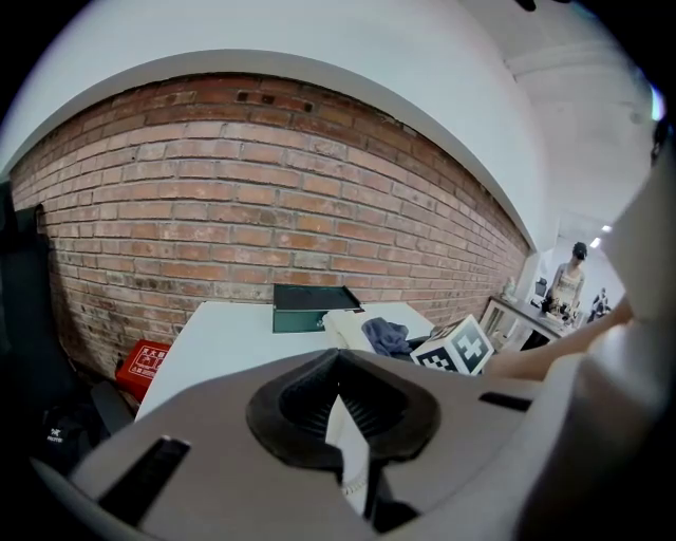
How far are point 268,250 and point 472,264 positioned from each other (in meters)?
1.131

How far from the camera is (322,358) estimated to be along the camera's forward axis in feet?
0.301

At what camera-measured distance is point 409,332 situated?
496mm

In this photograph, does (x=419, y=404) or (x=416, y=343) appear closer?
(x=419, y=404)

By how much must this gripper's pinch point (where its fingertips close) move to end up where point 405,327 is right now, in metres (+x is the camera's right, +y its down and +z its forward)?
(0.140, 0.073, 0.217)

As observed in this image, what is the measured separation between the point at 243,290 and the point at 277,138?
46.3cm

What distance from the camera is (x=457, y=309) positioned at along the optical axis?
934 mm

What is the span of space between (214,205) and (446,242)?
0.930m

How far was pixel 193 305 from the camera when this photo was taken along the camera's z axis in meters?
0.418

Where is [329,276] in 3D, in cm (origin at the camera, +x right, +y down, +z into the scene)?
(-3.1, 2.1, 54.2)

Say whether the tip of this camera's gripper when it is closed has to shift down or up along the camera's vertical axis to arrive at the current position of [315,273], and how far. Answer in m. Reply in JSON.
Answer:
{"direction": "up", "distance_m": 0.044}

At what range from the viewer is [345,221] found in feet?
1.637

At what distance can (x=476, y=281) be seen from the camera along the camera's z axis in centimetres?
92.6

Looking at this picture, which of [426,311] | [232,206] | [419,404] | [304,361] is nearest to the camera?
[419,404]

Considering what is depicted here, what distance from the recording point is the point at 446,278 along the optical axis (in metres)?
0.772

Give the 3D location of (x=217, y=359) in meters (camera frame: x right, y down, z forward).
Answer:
(-0.255, 0.189, 0.263)

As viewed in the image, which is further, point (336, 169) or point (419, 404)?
point (336, 169)

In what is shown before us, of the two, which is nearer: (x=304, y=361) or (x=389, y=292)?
(x=304, y=361)

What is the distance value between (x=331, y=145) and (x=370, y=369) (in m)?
0.542

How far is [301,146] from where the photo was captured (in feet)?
1.259

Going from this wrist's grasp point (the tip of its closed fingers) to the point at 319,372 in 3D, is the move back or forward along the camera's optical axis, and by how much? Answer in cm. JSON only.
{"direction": "back", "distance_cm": 2.8}

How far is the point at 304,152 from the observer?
39.3cm

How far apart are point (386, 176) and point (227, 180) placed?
1.619ft

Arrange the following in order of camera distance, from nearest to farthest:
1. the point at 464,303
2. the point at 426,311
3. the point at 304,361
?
the point at 304,361 → the point at 426,311 → the point at 464,303

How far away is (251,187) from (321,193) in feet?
0.658

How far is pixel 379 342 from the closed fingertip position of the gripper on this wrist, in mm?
239

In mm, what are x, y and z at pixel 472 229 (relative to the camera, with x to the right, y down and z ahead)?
(769, -232, 739)
